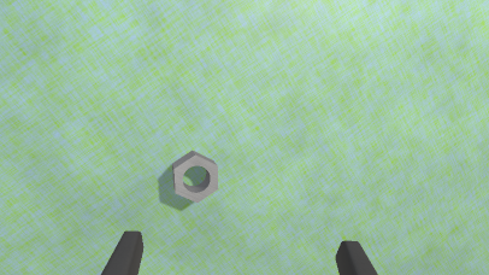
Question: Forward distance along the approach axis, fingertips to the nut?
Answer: 104 mm.

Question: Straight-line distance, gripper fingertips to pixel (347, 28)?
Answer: 210 mm.

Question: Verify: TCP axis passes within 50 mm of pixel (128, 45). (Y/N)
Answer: N.

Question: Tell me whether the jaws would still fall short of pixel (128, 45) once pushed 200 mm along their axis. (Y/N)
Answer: N.

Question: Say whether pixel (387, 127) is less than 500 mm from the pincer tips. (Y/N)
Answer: Y.

